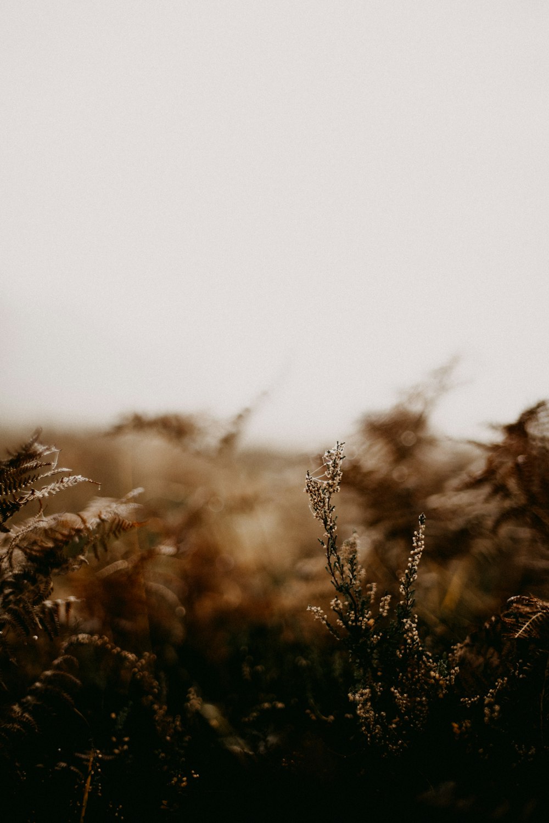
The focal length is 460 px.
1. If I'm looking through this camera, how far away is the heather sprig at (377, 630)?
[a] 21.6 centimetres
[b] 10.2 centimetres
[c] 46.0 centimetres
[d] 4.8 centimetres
c
